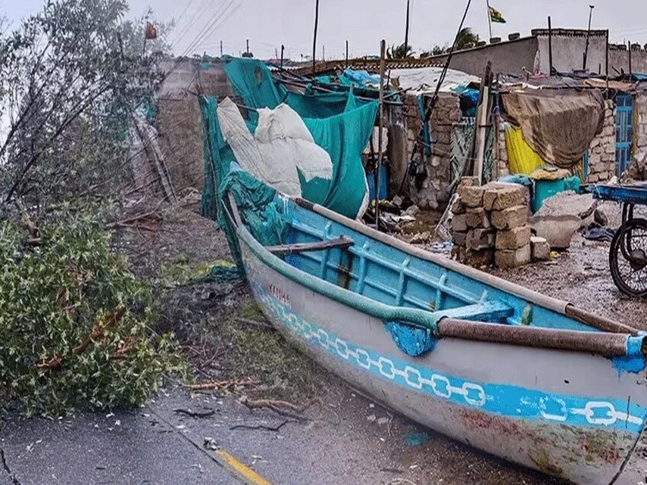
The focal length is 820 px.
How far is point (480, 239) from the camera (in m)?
9.20
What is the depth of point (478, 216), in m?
9.19
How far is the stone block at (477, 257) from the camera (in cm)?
925.0
